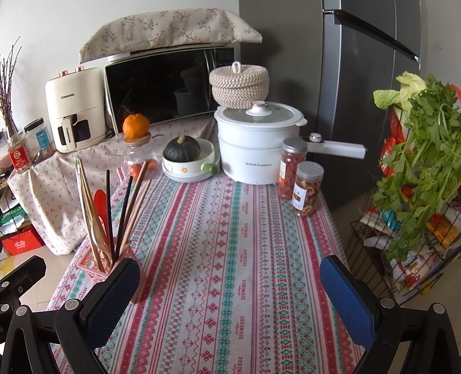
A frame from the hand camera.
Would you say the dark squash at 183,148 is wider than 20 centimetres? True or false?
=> false
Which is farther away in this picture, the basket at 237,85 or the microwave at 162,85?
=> The microwave is more distant.
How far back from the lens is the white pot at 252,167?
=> 53.8 centimetres from the camera.
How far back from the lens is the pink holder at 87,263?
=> I'd estimate 28.0 centimetres.
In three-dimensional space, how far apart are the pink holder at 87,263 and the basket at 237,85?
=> 52.1 centimetres
